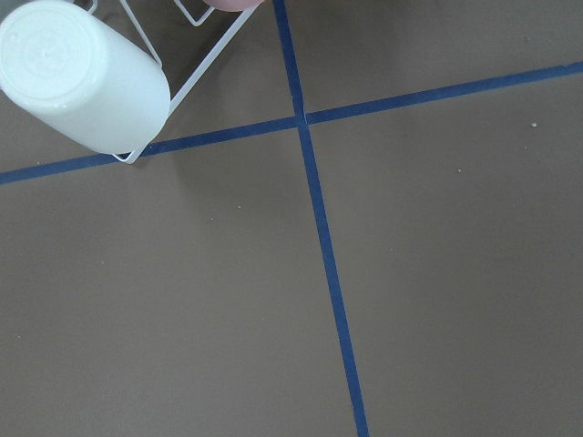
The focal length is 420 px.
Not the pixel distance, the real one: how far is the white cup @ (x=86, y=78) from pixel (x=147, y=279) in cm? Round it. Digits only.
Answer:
20
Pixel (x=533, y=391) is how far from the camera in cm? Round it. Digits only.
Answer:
37
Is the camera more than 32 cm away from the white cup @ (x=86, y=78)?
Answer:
No.
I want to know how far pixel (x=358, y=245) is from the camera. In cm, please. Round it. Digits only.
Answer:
36
